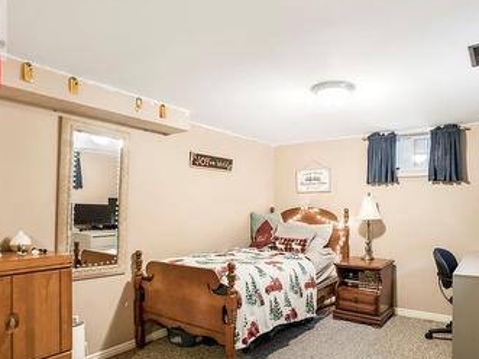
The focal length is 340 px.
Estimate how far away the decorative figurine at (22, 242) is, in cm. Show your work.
Edge pixels: (14, 235), (29, 251)
True size ~ 15.9 cm
Apparent size = sqrt((29 - 14)**2 + (251 - 235)**2) = 22 px
Depth = focal length * true size / apparent size = 340 * 15.9 / 22 = 245.7 cm
